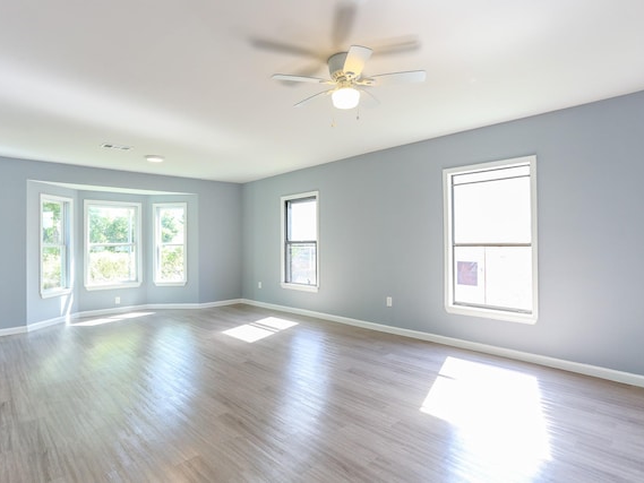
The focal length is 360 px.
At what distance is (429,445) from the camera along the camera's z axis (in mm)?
2286

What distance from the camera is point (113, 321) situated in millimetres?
5799

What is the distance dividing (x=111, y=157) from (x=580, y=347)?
6231mm

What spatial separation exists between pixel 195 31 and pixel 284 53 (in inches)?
23.1

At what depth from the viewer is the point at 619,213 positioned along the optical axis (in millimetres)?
3339

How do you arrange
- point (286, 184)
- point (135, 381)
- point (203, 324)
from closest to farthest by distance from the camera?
point (135, 381)
point (203, 324)
point (286, 184)

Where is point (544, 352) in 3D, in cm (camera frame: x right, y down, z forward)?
(226, 113, 373)

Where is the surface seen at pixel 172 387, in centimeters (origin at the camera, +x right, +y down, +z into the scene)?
(-134, 131, 316)

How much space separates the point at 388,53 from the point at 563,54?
1.24 metres

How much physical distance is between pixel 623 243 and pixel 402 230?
89.2 inches

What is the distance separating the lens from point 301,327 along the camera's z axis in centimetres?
537

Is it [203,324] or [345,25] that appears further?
[203,324]

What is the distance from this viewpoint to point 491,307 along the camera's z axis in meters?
4.16

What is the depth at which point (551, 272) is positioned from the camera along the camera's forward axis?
3.71 metres

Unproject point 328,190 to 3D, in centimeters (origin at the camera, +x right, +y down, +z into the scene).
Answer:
(10, -84, 589)

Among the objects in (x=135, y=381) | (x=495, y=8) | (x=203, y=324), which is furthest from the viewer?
(x=203, y=324)

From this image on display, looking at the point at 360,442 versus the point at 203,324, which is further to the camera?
the point at 203,324

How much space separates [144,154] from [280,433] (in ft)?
14.1

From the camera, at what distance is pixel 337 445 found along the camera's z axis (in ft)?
7.47

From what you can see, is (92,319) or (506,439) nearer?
(506,439)

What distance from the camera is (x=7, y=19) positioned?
197 centimetres

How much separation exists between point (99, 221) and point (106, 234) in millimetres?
282

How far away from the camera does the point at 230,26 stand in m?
2.13
